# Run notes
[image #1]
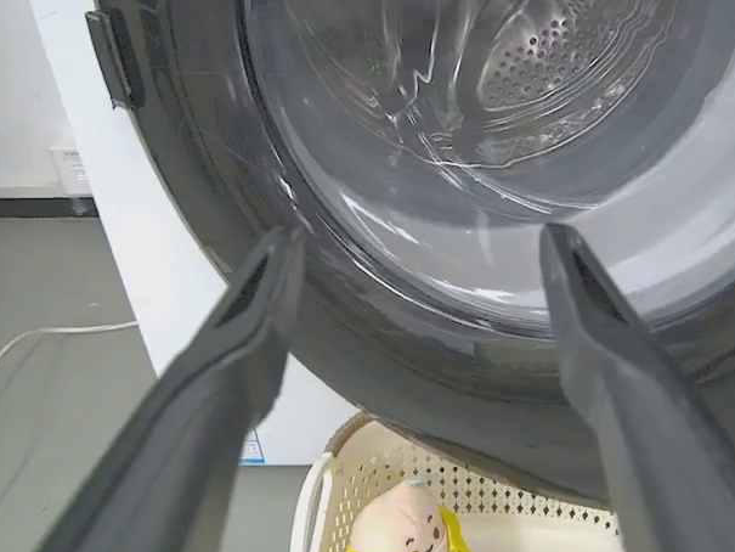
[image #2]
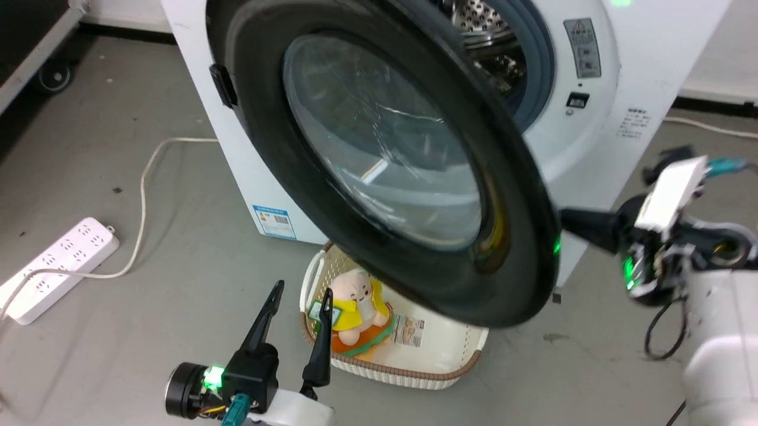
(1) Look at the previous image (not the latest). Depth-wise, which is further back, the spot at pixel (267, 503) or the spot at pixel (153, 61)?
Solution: the spot at pixel (267, 503)
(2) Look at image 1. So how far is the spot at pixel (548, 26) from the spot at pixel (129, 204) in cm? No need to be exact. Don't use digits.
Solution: thirty-four centimetres
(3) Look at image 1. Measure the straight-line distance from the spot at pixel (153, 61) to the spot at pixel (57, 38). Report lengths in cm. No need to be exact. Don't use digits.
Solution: eight centimetres
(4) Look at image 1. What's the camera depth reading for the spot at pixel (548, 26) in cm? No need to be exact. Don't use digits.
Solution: thirty-nine centimetres
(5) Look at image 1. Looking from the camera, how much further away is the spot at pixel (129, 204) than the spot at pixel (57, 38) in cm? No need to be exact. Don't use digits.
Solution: seven centimetres
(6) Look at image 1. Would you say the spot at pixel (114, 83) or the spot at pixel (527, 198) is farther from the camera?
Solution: the spot at pixel (527, 198)
